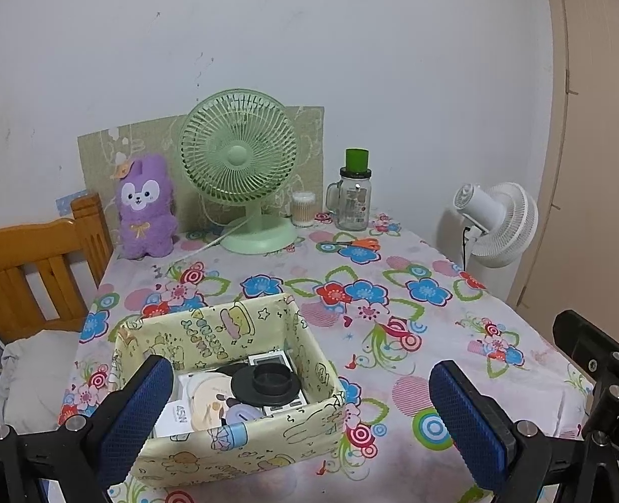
Q1. Quick one: depth of the box at x=246, y=441? Roughly is fine.
A1. Roughly 0.19 m.

Q2. Quick one: depth of the spot at pixel x=158, y=54? Roughly is fine.
A2. Roughly 0.51 m.

Q3. Quick one: depth of the spot at pixel x=411, y=477? Roughly is fine.
A3. Roughly 0.23 m.

Q4. Quick one: depth of the spot at pixel x=490, y=323? Roughly is fine.
A4. Roughly 0.42 m.

Q5. Quick one: depth of the spot at pixel x=279, y=319? Roughly is fine.
A5. Roughly 0.34 m.

Q6. Quick one: depth of the spot at pixel x=478, y=141? Roughly is fine.
A6. Roughly 0.90 m.

Q7. What is the distance between the camera and the spot at pixel x=512, y=362? Roughly is fine.
A7. Roughly 0.35 m.

Q8. How far is the spot at pixel x=496, y=342 from where the picture was taken? Roughly is fine.
A8. Roughly 0.39 m.

